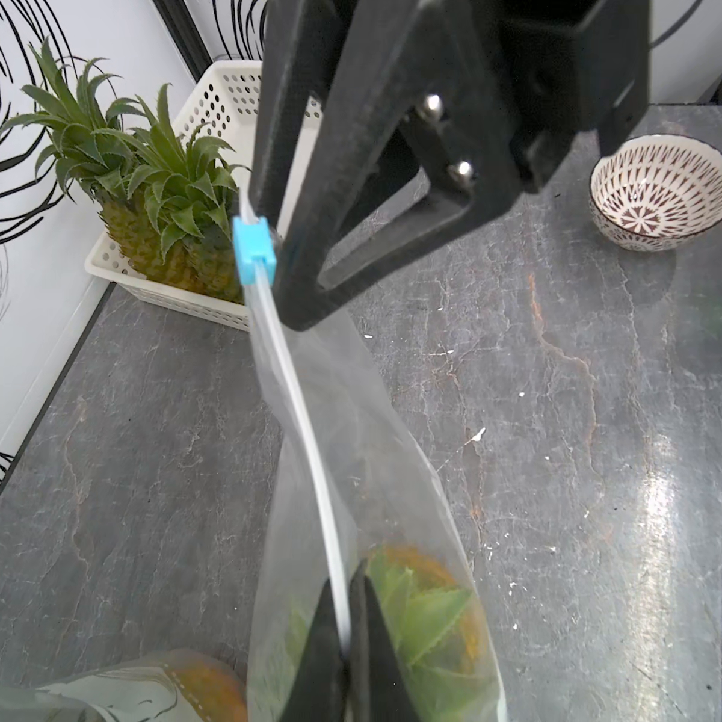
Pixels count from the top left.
### What's the horizontal offset of the pineapple at (x=163, y=186) from the tool tip in this view in cm? Format: JSON Count right as positive.
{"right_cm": -14.6}

### In the eye-in-hand camera, how far vertically is the pineapple at (x=163, y=186) from the gripper's approach line in cm? Format: JSON Count up as positive.
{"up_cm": 6.1}

### How far ahead of your fingertips is the pineapple at (x=163, y=186), counting only the way the gripper faces in cm? Format: JSON
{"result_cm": 28.6}

